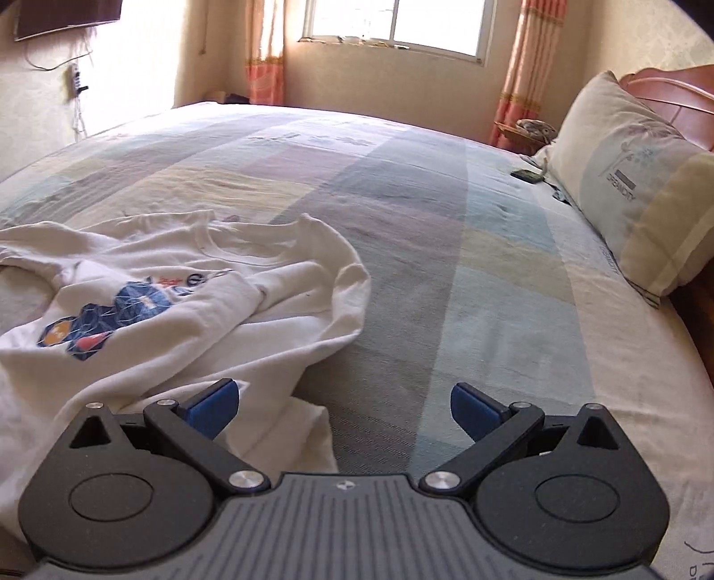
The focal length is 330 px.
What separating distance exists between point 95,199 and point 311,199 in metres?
0.41

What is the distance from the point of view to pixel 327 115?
119.9cm

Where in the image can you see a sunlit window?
[393, 24]

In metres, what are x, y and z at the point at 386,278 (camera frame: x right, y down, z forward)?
(0.043, -0.030, 0.349)

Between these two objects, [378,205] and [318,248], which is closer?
[318,248]

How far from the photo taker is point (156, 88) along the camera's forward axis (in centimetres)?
166.5

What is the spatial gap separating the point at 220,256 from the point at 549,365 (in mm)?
360

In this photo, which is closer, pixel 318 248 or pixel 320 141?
pixel 318 248

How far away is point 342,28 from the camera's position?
1.87 m

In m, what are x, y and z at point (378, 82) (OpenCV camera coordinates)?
(0.236, -1.595, 1.974)

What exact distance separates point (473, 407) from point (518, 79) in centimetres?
228.8

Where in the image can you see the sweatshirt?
[187,307]

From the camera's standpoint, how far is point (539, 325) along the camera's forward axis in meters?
0.32

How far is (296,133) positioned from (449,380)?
2.701 ft

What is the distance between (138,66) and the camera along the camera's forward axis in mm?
1416

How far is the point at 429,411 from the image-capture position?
0.753 feet

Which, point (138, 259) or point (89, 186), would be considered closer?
point (138, 259)

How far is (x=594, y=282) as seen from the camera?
39.9 centimetres

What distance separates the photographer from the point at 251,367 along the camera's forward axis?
0.19m
